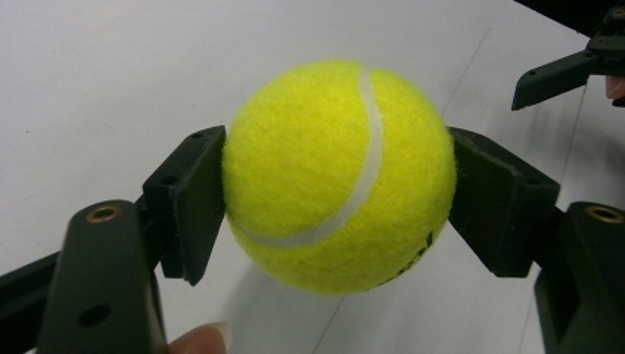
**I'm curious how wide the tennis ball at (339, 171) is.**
I'd say 6.5 cm.

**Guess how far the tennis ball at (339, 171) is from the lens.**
Close to 7.6 cm.

